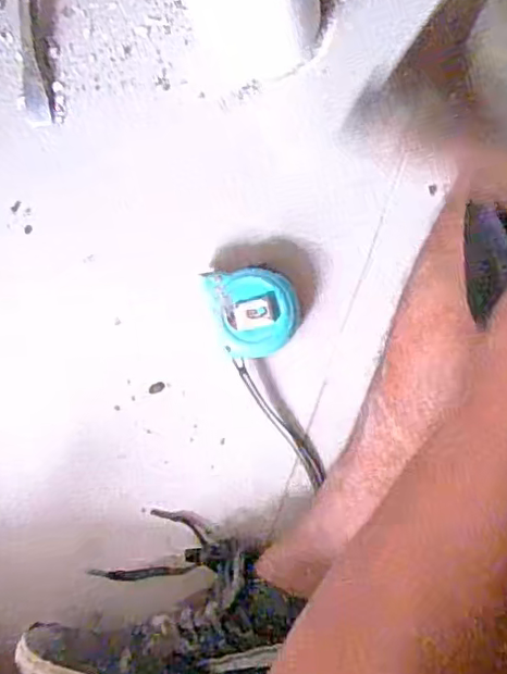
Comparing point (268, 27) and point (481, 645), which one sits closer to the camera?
point (481, 645)

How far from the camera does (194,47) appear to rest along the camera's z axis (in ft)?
1.57

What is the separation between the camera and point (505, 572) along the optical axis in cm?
25.4

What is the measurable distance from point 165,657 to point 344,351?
24.0 centimetres

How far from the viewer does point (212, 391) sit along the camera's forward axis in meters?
0.51

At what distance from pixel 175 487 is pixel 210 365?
9.9 cm

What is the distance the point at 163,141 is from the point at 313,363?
0.688ft

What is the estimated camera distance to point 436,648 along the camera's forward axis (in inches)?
9.69

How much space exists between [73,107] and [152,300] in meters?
0.17

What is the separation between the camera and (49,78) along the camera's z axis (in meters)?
0.49

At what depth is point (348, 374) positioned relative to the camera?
1.621 feet

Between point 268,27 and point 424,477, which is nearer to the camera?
point 424,477

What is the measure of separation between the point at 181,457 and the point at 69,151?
0.26 metres

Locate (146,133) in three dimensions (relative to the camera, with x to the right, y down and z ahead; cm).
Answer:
(-8.5, -16.3, 49.4)

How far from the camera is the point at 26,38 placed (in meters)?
0.49

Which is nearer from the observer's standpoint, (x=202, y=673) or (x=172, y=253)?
(x=202, y=673)

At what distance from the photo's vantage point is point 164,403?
0.51 m

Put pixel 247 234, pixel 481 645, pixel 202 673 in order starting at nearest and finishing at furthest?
pixel 481 645 < pixel 202 673 < pixel 247 234

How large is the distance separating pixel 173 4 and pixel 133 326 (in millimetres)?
257

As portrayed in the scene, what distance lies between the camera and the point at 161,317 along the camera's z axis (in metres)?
0.51

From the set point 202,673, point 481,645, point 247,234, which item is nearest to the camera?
point 481,645

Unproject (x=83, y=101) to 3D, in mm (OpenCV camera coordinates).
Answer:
(-138, -190, 496)

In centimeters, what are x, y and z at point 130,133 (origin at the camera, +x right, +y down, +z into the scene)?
(-9.9, -16.3, 49.4)
